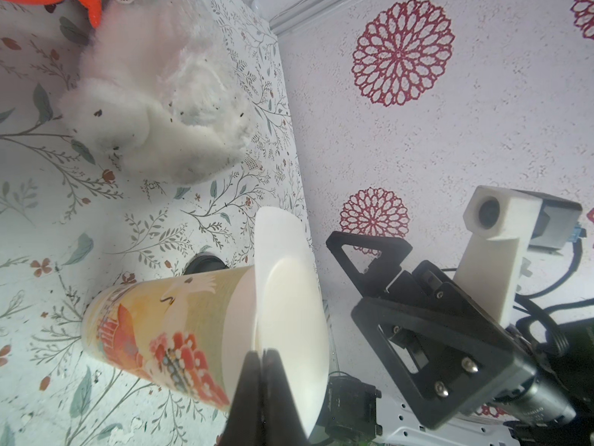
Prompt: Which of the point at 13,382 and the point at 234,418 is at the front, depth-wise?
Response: the point at 234,418

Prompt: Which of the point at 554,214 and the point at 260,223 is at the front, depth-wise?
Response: the point at 260,223

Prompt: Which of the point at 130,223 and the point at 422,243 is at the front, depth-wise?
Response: the point at 130,223

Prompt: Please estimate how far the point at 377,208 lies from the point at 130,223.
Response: 23.6 inches

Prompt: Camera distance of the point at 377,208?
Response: 27.6 inches

